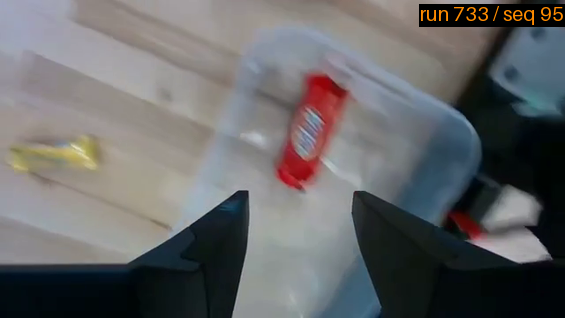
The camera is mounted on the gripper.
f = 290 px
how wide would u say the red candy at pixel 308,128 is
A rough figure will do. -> Around 0.03 m across.
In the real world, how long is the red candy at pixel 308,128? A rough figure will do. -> I'd put the red candy at pixel 308,128 at 0.09 m.
